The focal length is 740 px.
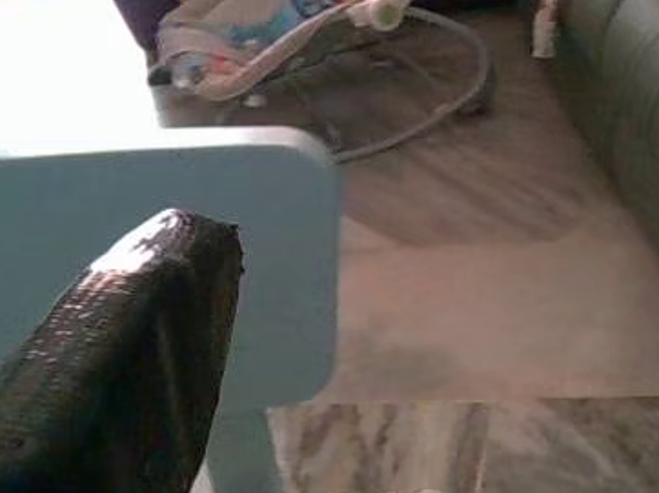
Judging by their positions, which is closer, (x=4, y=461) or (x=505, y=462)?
(x=4, y=461)

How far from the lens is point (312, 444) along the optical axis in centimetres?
101.3

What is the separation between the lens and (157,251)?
84 millimetres

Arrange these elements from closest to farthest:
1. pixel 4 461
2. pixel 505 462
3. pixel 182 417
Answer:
pixel 4 461 < pixel 182 417 < pixel 505 462

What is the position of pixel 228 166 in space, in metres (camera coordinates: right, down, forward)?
(-0.054, -0.044, 0.415)

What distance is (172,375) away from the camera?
8.0 cm

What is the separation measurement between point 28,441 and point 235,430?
0.467m

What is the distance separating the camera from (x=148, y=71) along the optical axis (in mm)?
1780

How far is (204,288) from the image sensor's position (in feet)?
0.290

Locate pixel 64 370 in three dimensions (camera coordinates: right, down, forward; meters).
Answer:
(-0.022, 0.010, 0.067)

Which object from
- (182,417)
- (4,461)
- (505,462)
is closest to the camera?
(4,461)

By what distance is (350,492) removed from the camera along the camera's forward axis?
95.4cm

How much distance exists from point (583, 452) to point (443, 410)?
0.191 m

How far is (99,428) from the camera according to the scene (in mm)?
66

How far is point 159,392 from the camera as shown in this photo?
77mm

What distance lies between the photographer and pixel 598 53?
3.536 ft

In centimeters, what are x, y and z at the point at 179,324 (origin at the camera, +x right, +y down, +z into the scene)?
(-1.5, 0.8, 8.1)

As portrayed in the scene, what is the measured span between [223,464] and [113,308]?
479 mm

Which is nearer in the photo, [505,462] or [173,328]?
[173,328]

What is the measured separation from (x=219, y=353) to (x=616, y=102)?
1.068 metres

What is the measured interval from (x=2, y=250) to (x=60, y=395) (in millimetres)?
410

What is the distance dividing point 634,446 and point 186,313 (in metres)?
0.981
